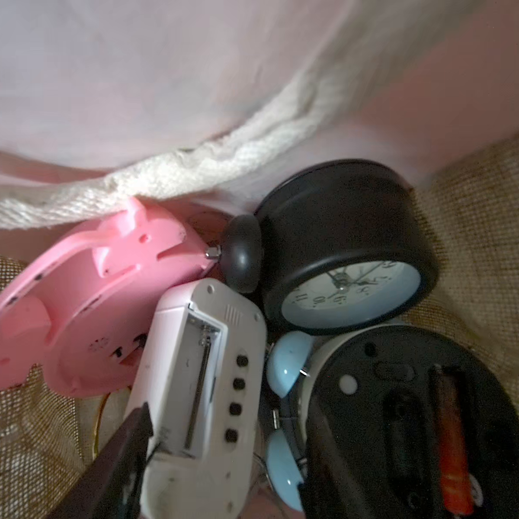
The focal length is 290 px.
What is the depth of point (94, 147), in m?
0.08
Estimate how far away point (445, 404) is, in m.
0.12
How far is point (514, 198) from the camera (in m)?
0.11
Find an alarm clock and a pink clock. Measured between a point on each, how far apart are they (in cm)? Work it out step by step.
Alarm clock: pixel (354, 262), depth: about 11.9 cm
Pink clock: pixel (69, 318), depth: about 11.8 cm
Gap across the image: about 11.8 cm
Depth gap = 11.9 - 11.8 = 0.1 cm
Distance = sqrt(gap across the image^2 + depth gap^2) = sqrt(11.8^2 + 0.1^2) = 11.8 cm
